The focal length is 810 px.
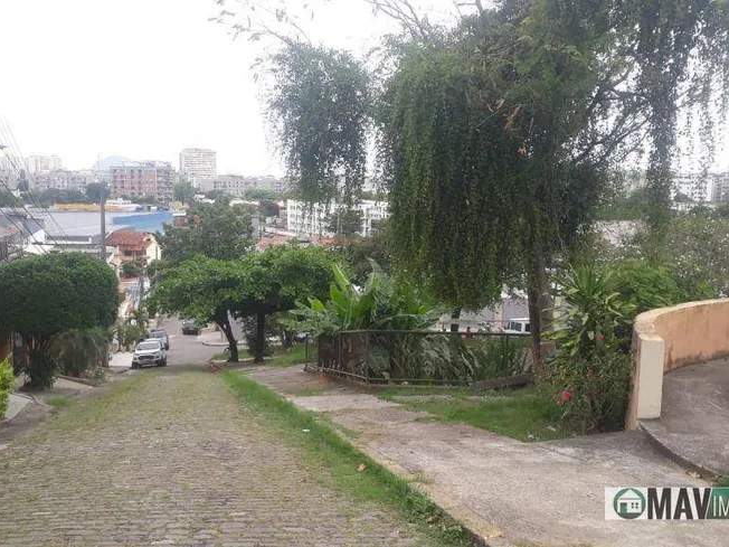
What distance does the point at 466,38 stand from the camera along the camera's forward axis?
1201cm

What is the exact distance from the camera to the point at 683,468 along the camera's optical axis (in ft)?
25.3

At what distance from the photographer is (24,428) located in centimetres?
1319

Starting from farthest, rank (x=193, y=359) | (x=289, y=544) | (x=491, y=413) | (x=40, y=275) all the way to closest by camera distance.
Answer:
(x=193, y=359) → (x=40, y=275) → (x=491, y=413) → (x=289, y=544)

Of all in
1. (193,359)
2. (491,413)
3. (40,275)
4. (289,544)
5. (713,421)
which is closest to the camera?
(289,544)

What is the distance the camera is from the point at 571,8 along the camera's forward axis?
35.2 ft

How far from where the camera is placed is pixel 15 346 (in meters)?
29.4

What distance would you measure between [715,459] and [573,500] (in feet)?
6.15

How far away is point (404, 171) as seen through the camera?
12.0 metres

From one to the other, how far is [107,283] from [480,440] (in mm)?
17158

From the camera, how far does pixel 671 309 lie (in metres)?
11.1

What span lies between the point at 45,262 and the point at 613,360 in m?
18.1

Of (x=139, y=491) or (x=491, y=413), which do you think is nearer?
(x=139, y=491)

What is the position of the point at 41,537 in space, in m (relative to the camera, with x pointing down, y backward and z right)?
(1.94, -5.90, -2.37)

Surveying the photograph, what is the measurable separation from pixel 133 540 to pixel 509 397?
26.7ft

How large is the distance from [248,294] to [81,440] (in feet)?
60.3

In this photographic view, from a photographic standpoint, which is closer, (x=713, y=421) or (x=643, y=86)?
(x=713, y=421)

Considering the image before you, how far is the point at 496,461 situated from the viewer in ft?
26.5

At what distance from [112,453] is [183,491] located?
7.88 ft

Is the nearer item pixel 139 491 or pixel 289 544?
pixel 289 544

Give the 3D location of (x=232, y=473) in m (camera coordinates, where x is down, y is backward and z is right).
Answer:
(1.98, -7.97, -1.31)

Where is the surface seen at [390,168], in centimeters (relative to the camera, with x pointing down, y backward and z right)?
(-165, -1274, 41)

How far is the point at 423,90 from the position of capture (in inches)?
431
